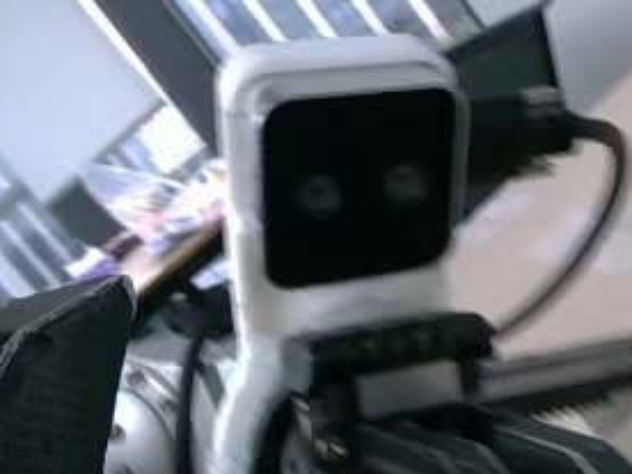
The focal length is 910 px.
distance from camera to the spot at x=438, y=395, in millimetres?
Roughly 179 millimetres
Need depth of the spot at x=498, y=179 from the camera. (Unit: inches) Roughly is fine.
Roughly 8 inches
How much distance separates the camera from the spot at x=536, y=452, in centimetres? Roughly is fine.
Roughly 14 centimetres
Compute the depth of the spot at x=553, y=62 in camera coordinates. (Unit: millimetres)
Roughly 955 millimetres
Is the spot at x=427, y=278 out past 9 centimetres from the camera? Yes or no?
Yes
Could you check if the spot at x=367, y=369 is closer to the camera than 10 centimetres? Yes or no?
No
